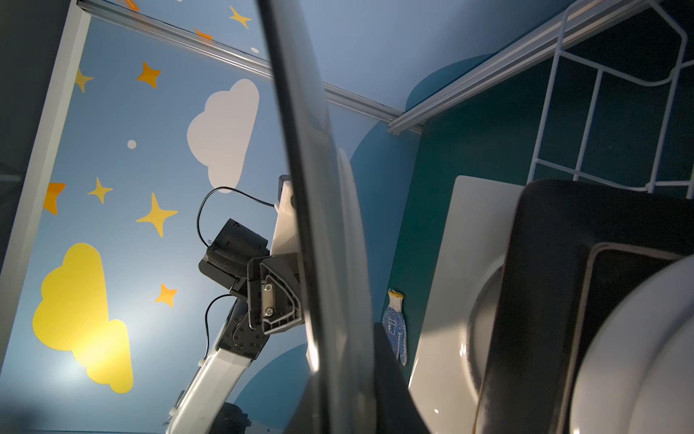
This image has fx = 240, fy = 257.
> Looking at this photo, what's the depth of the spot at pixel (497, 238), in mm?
Approximately 195 mm.
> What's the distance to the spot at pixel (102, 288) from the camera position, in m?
Maybe 0.653 m.
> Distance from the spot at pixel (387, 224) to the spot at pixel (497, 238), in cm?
62.5 cm
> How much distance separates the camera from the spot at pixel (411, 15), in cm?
Somewhere near 41.2 cm.
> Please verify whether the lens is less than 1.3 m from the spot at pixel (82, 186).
Yes.
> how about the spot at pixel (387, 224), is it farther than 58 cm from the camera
Yes.
